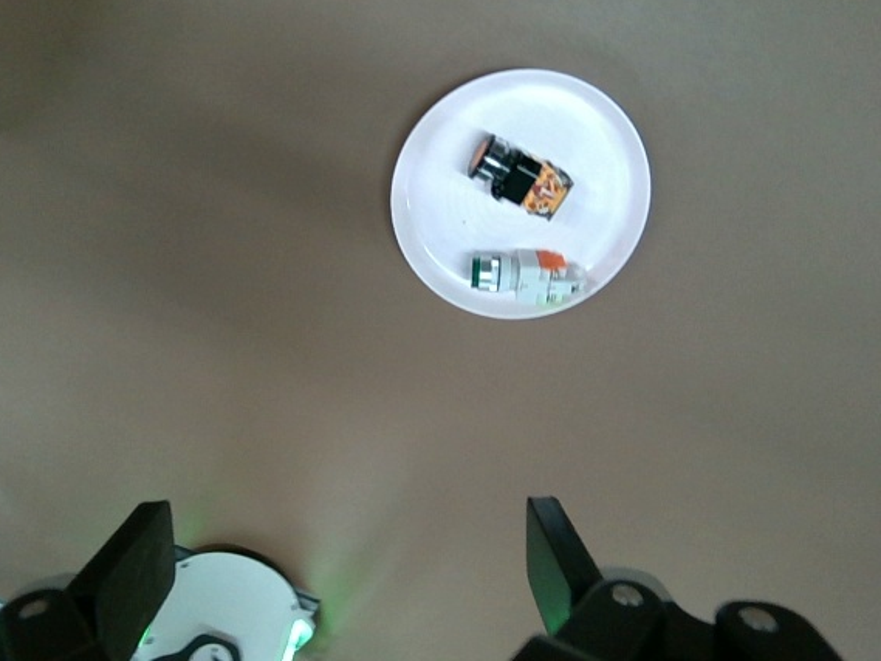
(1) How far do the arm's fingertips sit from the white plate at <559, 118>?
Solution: Looks like 0.337 meters.
